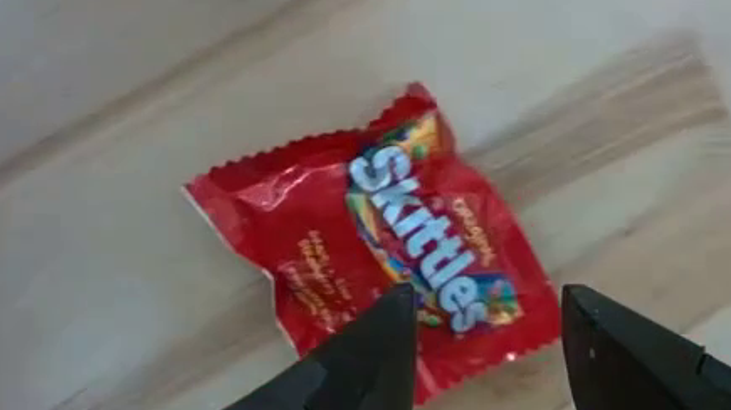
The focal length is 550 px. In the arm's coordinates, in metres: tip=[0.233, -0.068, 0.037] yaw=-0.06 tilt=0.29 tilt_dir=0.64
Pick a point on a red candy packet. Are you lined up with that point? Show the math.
Red candy packet: pixel (357, 212)
Spot straight below the gripper: (455, 267)
Offset right in the picture ≈ -0.024 m
Offset up in the picture ≈ 0.015 m
Picture right, in the arm's axes = (cos(yaw), sin(yaw)) = (cos(-0.06), sin(-0.06)) = (0.998, -0.060)
Picture up, in the arm's axes = (-sin(yaw), cos(yaw)) = (0.060, 0.998)
Move = offset right × picture right + offset up × picture up = -0.024 × (0.998, -0.060) + 0.015 × (0.060, 0.998) = (-0.023, 0.016) m
New position = tip + move = (0.233, -0.068) + (-0.023, 0.016) = (0.210, -0.052) m
Length of the move = √((-0.023)² + 0.016²) = 0.028 m
Lined up (within 0.02 m)? 0.028 ≥ 0.02, so no
